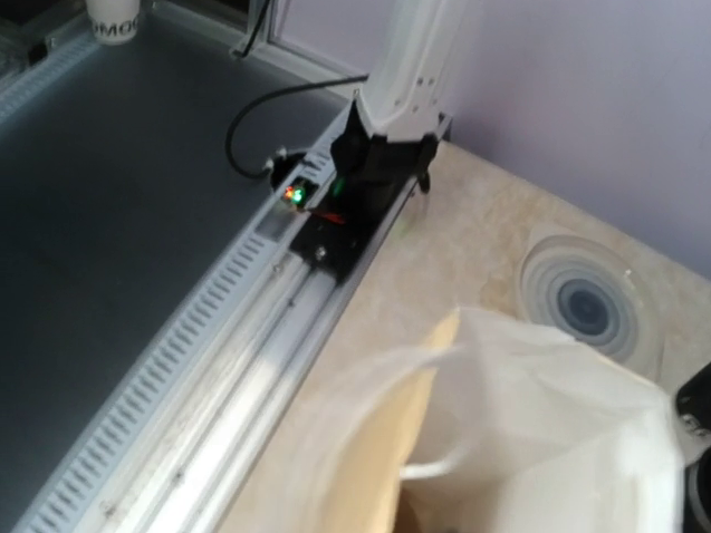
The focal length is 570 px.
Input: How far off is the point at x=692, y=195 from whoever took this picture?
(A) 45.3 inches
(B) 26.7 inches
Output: (B)
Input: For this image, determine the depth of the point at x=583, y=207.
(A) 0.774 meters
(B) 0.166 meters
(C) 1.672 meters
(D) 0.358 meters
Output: (A)
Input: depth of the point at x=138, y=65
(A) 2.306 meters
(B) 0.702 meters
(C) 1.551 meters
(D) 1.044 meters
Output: (B)
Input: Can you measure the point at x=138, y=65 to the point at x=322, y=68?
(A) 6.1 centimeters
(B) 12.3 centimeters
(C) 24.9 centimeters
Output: (C)
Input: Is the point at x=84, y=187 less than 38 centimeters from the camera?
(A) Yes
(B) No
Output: (B)
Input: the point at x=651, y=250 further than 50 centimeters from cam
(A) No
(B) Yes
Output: (B)
